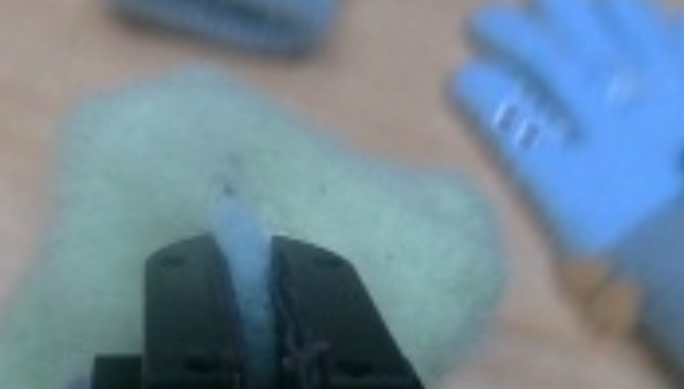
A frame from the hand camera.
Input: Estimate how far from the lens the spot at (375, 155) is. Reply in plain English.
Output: Somewhere near 0.207 m.
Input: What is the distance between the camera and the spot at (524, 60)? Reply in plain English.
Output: Roughly 0.232 m from the viewpoint.
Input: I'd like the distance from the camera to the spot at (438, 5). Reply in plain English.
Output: 0.251 m or so.
